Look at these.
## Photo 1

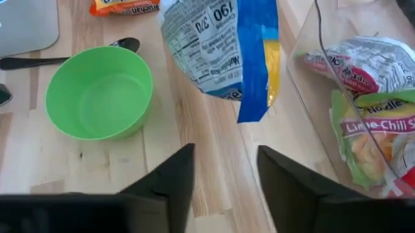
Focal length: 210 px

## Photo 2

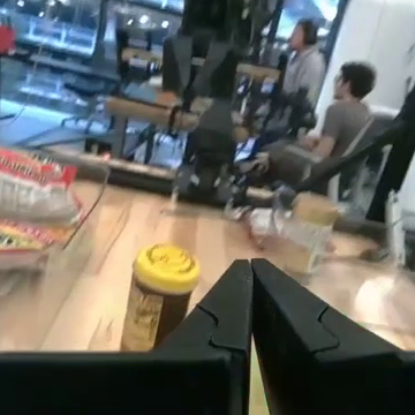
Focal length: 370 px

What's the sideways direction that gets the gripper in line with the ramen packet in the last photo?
left
